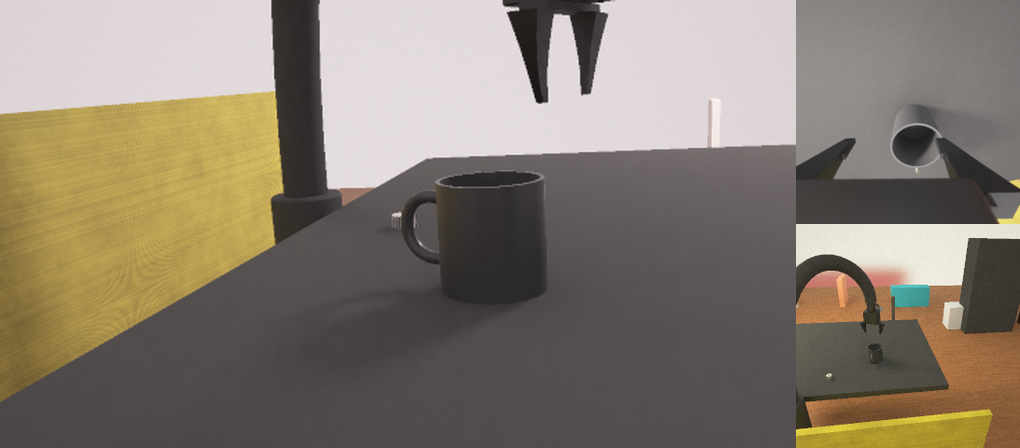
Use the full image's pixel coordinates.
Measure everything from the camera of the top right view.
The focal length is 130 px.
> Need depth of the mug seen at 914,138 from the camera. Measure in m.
0.267 m.
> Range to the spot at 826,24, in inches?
7.7 in.
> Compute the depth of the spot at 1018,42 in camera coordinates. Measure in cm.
20.5 cm.
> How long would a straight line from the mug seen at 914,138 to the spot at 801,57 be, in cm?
25.1 cm.
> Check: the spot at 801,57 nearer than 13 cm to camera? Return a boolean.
False
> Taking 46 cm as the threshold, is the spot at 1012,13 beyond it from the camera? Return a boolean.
False
